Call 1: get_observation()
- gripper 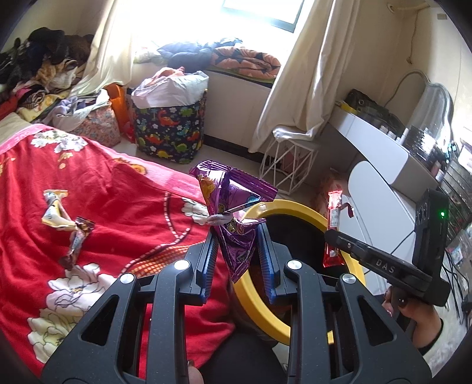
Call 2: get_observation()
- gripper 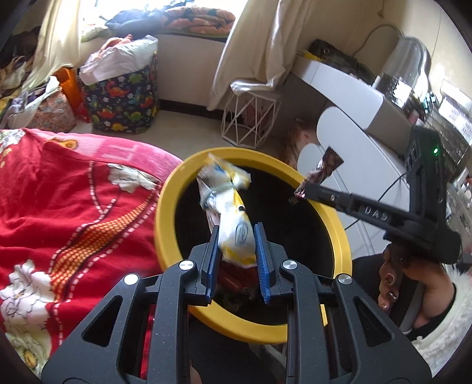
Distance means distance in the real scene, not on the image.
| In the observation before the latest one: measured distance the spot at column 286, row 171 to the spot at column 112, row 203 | 54.5 inches |
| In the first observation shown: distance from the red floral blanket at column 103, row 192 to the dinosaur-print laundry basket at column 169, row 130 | 35.6 inches |
